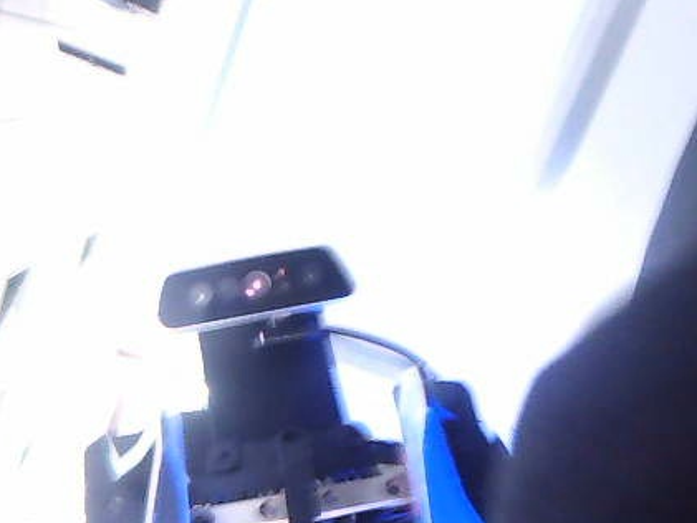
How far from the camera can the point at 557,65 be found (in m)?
0.60

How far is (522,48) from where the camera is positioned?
1.983 ft

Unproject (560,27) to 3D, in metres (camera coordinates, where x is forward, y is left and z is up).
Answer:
(0.598, -0.163, 0.179)

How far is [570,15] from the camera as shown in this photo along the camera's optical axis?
0.59m

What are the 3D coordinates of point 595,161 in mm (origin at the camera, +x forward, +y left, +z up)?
(613, -197, 79)

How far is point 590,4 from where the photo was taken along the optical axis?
591 millimetres

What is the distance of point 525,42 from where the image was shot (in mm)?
603

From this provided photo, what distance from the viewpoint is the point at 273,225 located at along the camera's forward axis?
65.2 cm

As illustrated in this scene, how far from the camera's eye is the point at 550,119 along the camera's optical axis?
2.005 feet

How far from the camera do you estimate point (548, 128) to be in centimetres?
61.2

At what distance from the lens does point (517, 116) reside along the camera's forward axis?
0.61m

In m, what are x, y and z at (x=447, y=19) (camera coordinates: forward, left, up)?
(0.605, -0.077, 0.189)
